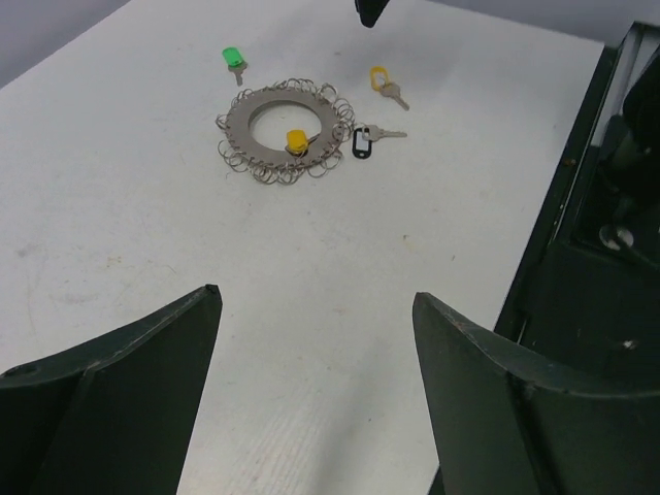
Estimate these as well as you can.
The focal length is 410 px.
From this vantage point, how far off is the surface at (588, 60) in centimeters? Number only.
53.1
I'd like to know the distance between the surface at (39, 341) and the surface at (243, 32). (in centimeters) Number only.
49.3
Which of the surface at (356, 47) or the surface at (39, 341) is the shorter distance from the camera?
surface at (39, 341)
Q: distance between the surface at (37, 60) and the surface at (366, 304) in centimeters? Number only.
61.7
